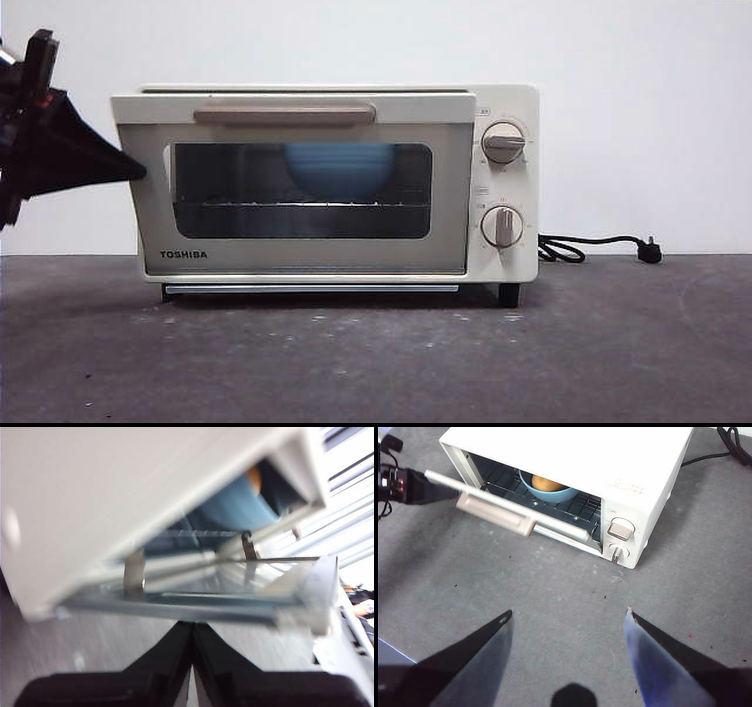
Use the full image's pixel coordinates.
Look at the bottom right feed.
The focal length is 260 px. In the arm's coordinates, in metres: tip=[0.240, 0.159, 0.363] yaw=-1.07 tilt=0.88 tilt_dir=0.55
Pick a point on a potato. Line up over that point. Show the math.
Potato: pixel (547, 484)
Going straight down, the gripper lands at: (577, 684)
Error right in the picture ~ -0.043 m
Error up in the picture ~ 0.264 m
Picture right, in the arm's axes = (cos(yaw), sin(yaw)) = (cos(-1.07), sin(-1.07)) = (0.480, -0.877)
Picture up, in the arm's axes = (-sin(yaw), cos(yaw)) = (0.877, 0.480)
Move = error right * picture right + error up * picture up = -0.043 * (0.480, -0.877) + 0.264 * (0.877, 0.480) = (0.211, 0.164) m
New position = tip + move = (0.240, 0.159) + (0.211, 0.164) = (0.451, 0.323) m
Length of the move = sqrt(0.211**2 + 0.164**2) = 0.267 m
Lined up before the move (within 0.02 m)? 0.267 >= 0.02, so no
